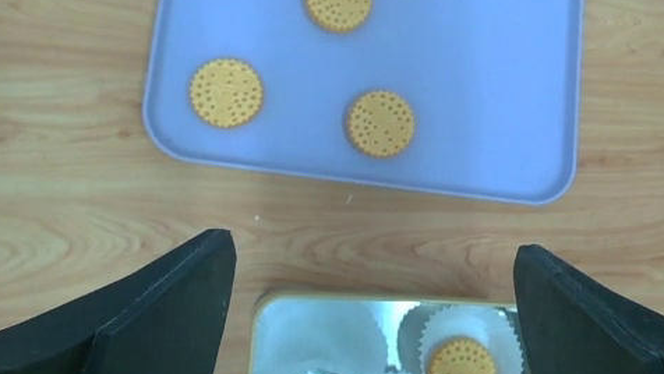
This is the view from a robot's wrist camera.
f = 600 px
If the image were cropped to keep only x >= width / 2, would the cookie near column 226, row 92 be cut out?
yes
To make the centring error on the lilac tray near column 465, row 43 worse, should the camera be rotated left or right?
left
If I rotate the picture 90 degrees clockwise, is the gripper above or below the cookie?
below
Of two statements, 'the lilac tray near column 465, row 43 is left of the centre' and 'the lilac tray near column 465, row 43 is right of the centre', which is false, the first or the second?
the first
